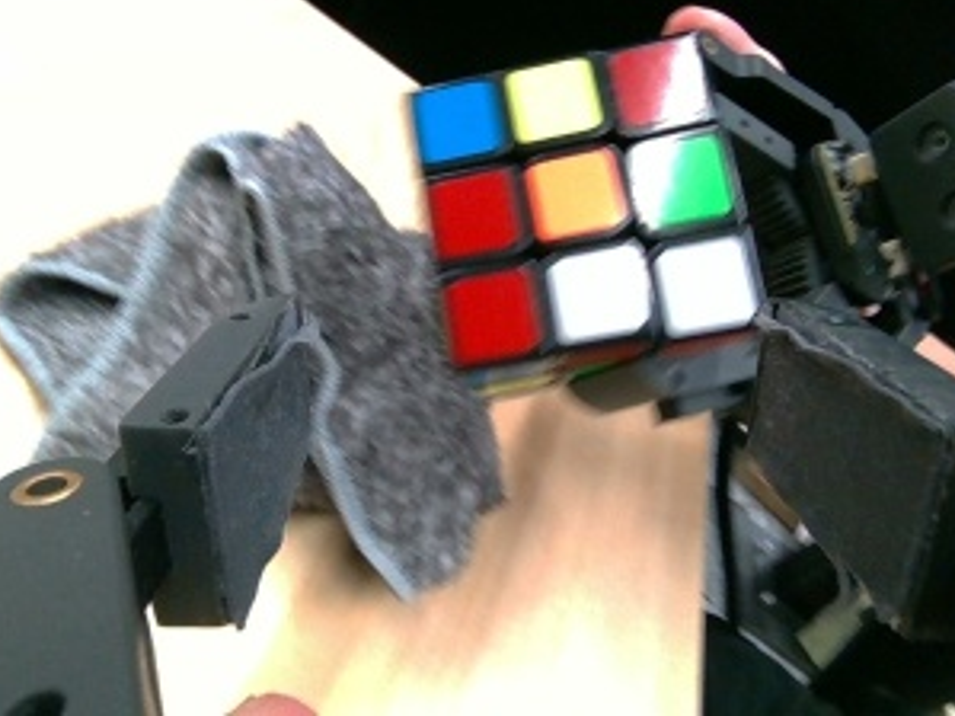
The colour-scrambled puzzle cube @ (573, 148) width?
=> 6.0 centimeters.
